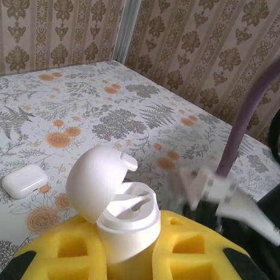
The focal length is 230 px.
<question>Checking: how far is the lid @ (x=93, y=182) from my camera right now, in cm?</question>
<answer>It's 6.7cm away.</answer>
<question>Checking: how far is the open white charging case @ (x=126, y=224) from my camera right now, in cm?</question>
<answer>It's 6.5cm away.</answer>
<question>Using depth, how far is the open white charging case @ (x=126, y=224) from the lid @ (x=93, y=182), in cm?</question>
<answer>Roughly 1.5cm in a straight line.</answer>
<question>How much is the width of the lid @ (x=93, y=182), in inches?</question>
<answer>Around 0.6in, I'd say.</answer>
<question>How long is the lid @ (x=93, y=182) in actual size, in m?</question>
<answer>About 0.024m, I think.</answer>
